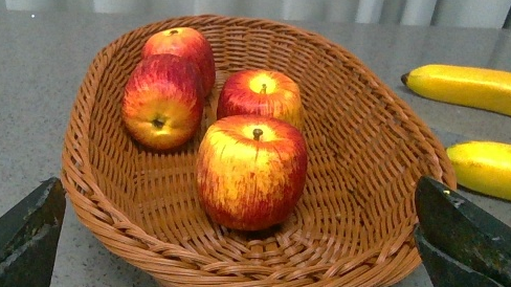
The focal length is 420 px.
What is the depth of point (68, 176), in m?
0.230
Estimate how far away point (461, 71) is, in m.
0.439
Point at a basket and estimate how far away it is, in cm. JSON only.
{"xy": [346, 244], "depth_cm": 26.1}
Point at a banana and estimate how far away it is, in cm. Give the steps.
Pixel: (494, 90)
Endpoints: (464, 105), (472, 67)
Span in pixels = sqrt((472 - 464)**2 + (105 - 67)**2) = 39 px
Real span ~ 4.1 cm
Depth = focal length * real span / span in pixels = 420 * 4.1 / 39 = 44.2 cm
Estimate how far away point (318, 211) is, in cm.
28.5
